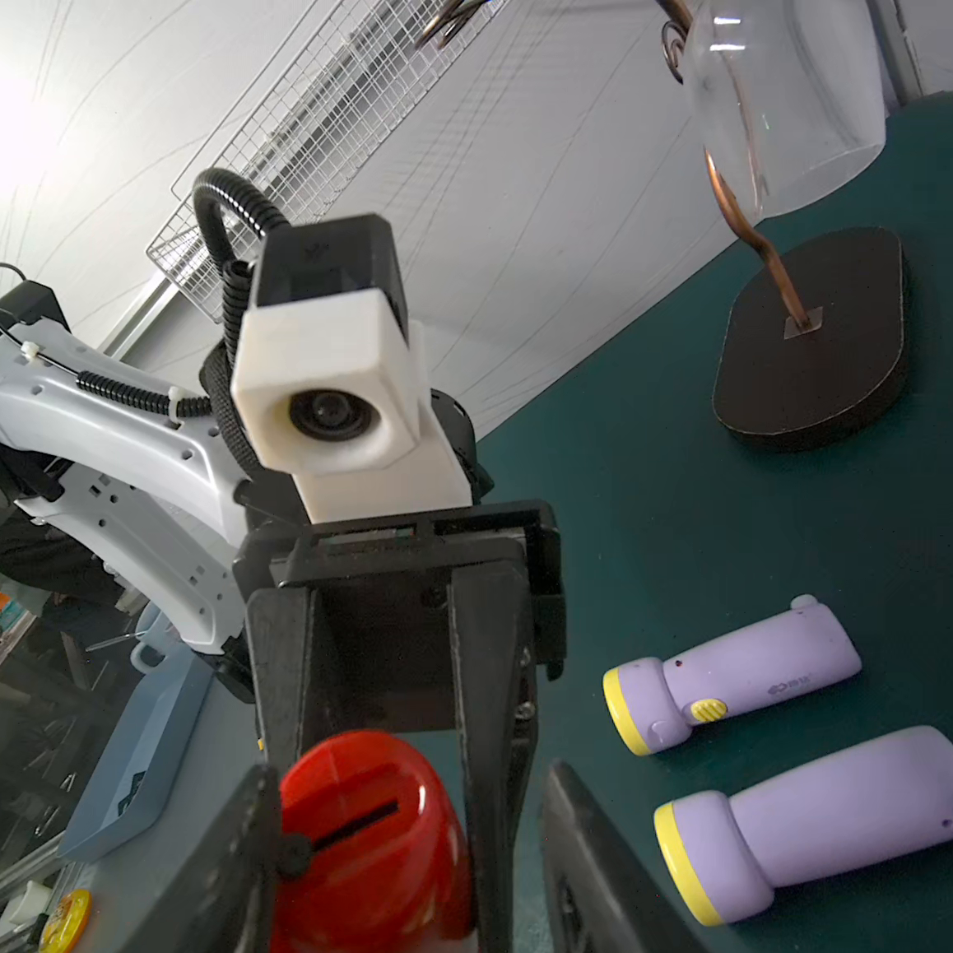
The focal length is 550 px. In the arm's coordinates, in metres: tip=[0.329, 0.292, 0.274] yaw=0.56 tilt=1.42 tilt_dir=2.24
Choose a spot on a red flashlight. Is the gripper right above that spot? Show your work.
Red flashlight: pixel (375, 917)
Spot straight below the gripper: (415, 808)
Error right in the image ~ -0.008 m
Error up in the image ~ -0.014 m
Image right, in the arm's axes = (cos(yaw), sin(yaw)) = (cos(0.56), sin(0.56)) = (0.847, 0.531)
Image up, in the arm's axes = (-sin(yaw), cos(yaw)) = (-0.531, 0.847)
Move = error right * image right + error up * image up = -0.008 * (0.847, 0.531) + (-0.014) * (-0.531, 0.847) = (0.001, -0.016) m
Target = tip + move = (0.329, 0.292) + (0.001, -0.016) = (0.330, 0.276) m
Distance to move = sqrt(0.001**2 + (-0.016)**2) = 0.016 m
Lined up (within 0.02 m)? 0.016 < 0.02, so yes
